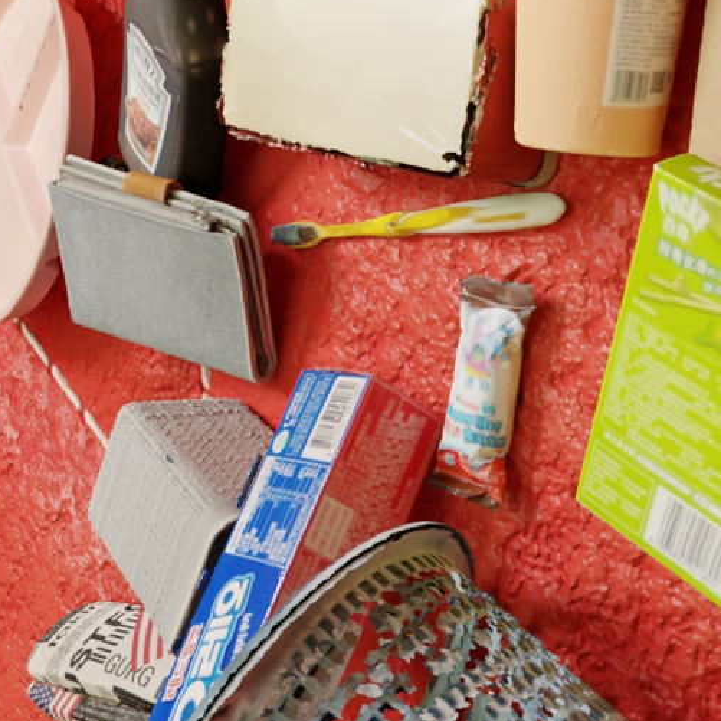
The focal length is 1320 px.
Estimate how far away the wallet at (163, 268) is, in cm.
70.9
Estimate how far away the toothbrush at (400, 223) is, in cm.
63.1
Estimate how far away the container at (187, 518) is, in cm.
69.2
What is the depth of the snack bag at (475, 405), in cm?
59.9
